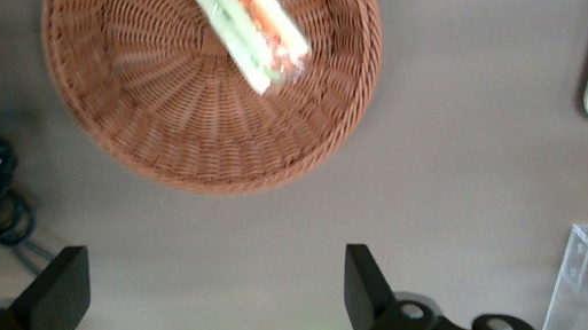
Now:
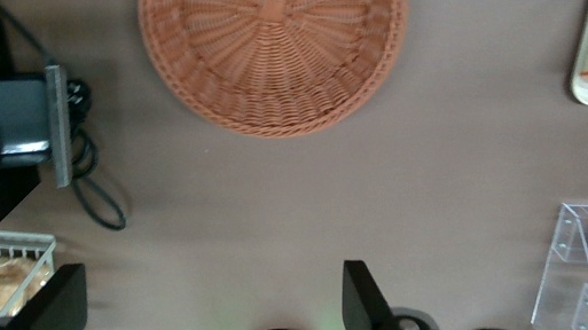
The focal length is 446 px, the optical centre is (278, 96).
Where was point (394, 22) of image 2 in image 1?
[367, 49]
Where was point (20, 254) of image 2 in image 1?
out of view
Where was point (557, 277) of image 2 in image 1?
[567, 302]
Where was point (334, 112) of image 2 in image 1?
[302, 162]
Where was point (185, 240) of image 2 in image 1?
[150, 293]
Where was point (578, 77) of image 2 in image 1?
out of view
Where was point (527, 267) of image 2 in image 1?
[534, 294]
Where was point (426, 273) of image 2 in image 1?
hidden
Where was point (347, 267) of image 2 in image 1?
on the gripper
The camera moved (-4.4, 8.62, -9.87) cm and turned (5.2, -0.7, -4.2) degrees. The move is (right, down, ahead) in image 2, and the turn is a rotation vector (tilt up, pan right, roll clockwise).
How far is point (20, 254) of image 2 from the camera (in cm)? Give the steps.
In image 1: out of view, so can't triangulate
Estimated depth ≈ 66.9 cm
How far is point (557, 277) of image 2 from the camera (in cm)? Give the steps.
In image 1: (567, 302)
Lens distortion: small
Without the rotation = (567, 302) rotated by (-5.2, 0.7, 4.2) degrees = (571, 378)
Shift in y = 378 - 277 = 101 px
Pixels from centre = 378 - 96 = 282 px
Depth = (focal length × move down - pixels from centre × move ahead) / shift = (446 × 8.62 - 282 × (-9.87)) / 101 = (3844.52 - (-2783.34)) / 101 = 6627.86 / 101 = 65.6 cm
